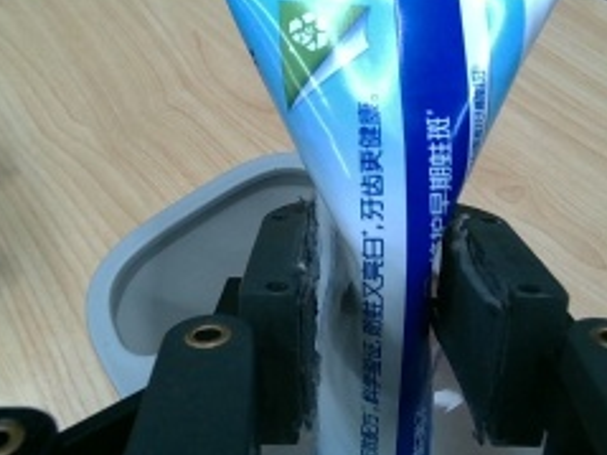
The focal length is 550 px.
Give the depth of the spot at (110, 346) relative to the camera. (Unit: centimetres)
12.6 cm.
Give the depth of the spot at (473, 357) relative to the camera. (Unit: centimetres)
7.9 cm.
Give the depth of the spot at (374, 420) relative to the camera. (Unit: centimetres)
9.1 cm.
